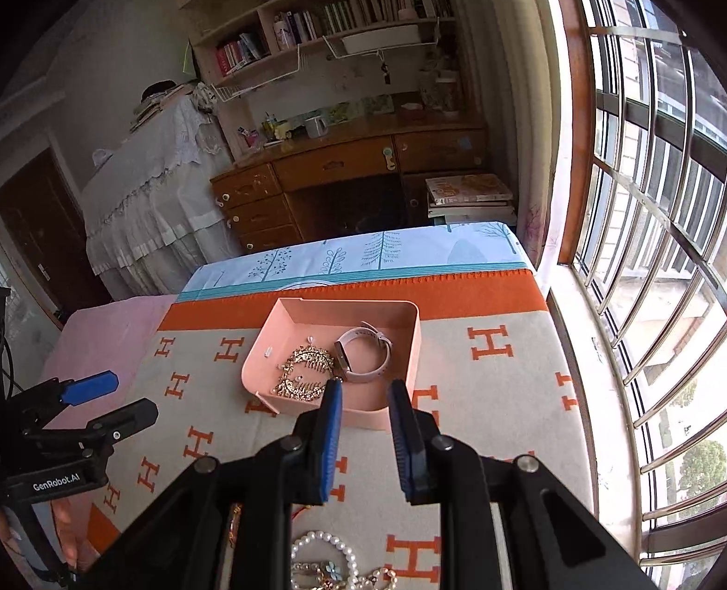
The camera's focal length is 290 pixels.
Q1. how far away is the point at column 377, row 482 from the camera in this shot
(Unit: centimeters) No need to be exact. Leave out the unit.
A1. 21

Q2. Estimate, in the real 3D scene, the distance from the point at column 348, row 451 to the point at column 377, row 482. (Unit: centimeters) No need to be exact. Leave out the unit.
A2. 4

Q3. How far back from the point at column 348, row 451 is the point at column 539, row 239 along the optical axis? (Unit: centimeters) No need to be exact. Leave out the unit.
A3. 36

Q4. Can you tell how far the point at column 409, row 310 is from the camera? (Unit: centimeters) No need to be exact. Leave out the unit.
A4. 30

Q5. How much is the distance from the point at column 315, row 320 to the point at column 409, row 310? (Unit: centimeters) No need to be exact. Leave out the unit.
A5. 13

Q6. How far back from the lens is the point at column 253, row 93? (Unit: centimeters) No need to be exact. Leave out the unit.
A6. 123

